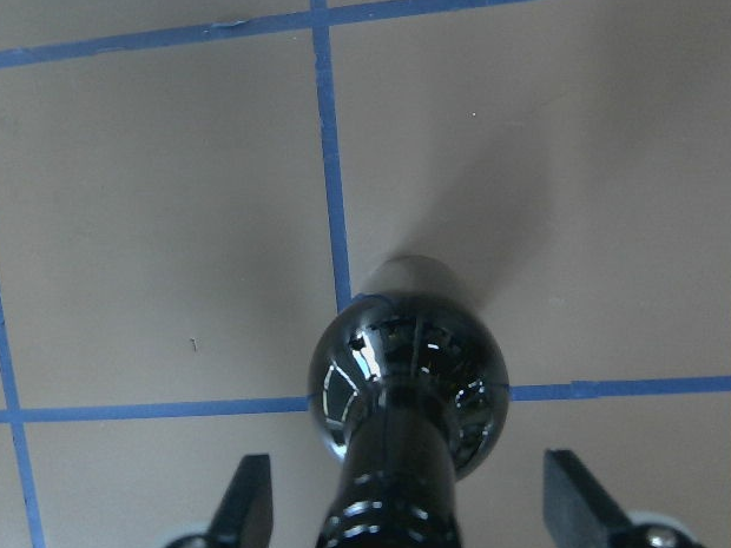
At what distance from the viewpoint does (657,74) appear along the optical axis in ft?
1.004

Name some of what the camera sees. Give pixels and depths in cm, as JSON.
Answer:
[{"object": "bottle", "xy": [403, 383], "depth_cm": 16.8}]

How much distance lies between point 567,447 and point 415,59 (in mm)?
258

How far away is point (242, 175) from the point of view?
13.45 inches

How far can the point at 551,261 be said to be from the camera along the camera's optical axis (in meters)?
0.329

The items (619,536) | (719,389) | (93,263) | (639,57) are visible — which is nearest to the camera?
(619,536)

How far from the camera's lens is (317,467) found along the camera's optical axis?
0.367 meters

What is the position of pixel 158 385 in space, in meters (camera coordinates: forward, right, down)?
(0.371, -0.140, 0.076)

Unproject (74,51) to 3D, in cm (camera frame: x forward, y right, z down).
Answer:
(34.1, -18.3, -14.0)

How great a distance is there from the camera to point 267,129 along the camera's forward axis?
0.336 meters

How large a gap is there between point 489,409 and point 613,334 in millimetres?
184

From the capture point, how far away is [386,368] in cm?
17.5

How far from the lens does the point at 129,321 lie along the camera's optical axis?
366 millimetres

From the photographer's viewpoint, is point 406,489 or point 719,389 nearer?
point 406,489

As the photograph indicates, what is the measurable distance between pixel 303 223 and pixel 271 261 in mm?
32

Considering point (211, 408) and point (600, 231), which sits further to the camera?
point (211, 408)

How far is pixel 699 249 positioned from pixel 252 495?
30.1 cm

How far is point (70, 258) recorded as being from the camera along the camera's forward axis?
36.3 cm
